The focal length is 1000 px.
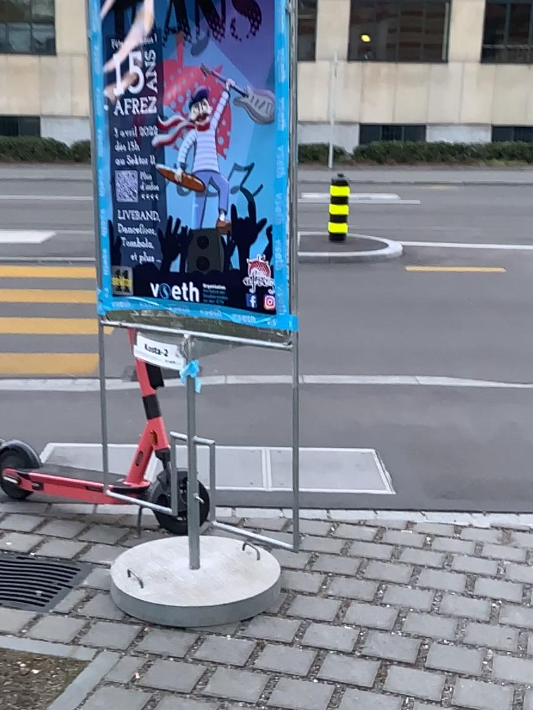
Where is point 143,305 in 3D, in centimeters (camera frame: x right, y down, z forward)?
(-45, -18, 362)

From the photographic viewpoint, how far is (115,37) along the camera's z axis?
3482 millimetres

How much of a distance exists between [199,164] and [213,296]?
1.48ft

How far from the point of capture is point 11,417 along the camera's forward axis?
181 inches

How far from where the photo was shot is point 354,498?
4640 mm

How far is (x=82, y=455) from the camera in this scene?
463 cm

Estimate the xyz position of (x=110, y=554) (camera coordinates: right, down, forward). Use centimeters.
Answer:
(-61, 78, 391)

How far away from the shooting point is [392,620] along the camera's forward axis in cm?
344

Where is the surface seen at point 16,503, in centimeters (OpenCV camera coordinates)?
(-114, 67, 452)

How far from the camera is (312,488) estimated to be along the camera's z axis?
15.6 ft

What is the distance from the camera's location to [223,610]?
11.1ft

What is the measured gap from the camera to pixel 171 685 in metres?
2.97

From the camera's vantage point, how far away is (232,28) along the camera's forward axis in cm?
317
